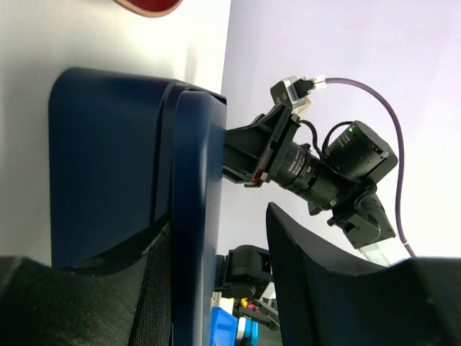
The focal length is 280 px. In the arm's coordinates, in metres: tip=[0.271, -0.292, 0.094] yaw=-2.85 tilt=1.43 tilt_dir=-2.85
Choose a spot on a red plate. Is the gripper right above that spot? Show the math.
Red plate: pixel (154, 10)
Going straight down, the gripper lands at: (75, 190)
Offset right in the image ≈ 0.091 m
Offset up in the image ≈ 0.061 m
Image right, in the arm's axes = (cos(yaw), sin(yaw)) = (cos(-2.85), sin(-2.85)) = (-0.958, -0.287)
Image up, in the arm's axes = (-sin(yaw), cos(yaw)) = (0.287, -0.958)
Move = offset right × image right + offset up × image up = 0.091 × (-0.958, -0.287) + 0.061 × (0.287, -0.958) = (-0.070, -0.085) m
Goal = tip + move = (0.271, -0.292) + (-0.070, -0.085) = (0.201, -0.377) m
Length of the move = √((-0.070)² + (-0.085)²) = 0.110 m
Lined up (within 0.02 m)? 0.110 ≥ 0.02, so no
